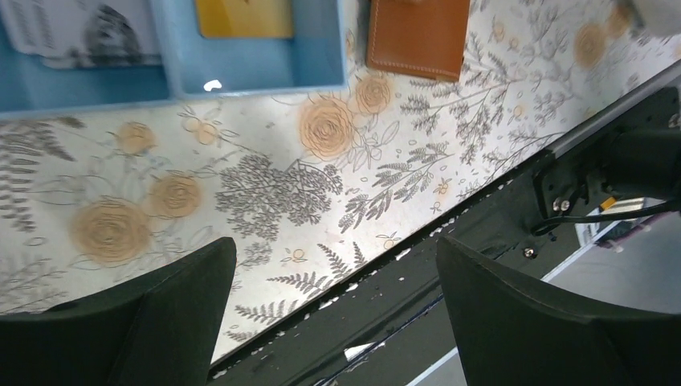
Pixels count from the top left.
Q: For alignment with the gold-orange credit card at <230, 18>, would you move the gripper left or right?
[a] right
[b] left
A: [b] left
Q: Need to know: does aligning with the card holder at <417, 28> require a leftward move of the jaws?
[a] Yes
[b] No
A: [b] No
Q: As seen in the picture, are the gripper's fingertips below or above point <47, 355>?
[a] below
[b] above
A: [b] above
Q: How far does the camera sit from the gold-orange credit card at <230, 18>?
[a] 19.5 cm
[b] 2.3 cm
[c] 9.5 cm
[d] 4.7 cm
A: [a] 19.5 cm
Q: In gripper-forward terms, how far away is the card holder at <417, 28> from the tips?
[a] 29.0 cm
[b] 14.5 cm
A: [b] 14.5 cm
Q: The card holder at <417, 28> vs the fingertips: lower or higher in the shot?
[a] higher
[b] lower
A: [a] higher
